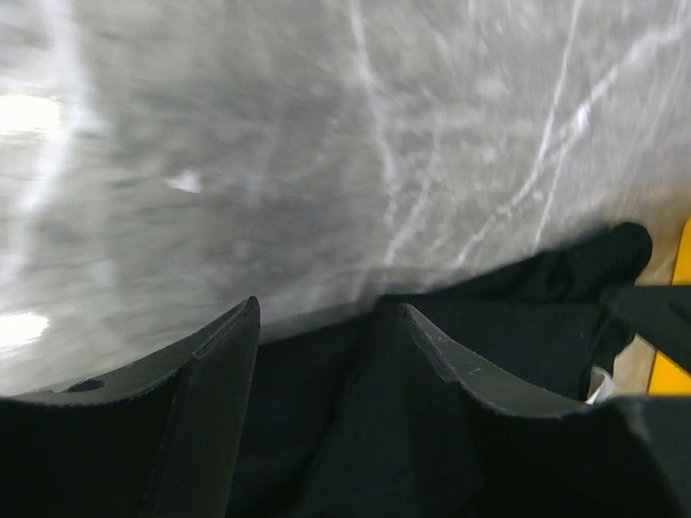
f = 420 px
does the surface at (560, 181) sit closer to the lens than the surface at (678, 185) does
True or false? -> True.
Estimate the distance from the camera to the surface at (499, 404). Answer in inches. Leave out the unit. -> 2.6
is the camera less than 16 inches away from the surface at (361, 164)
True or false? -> True.
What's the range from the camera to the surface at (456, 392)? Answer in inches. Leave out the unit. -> 3.0
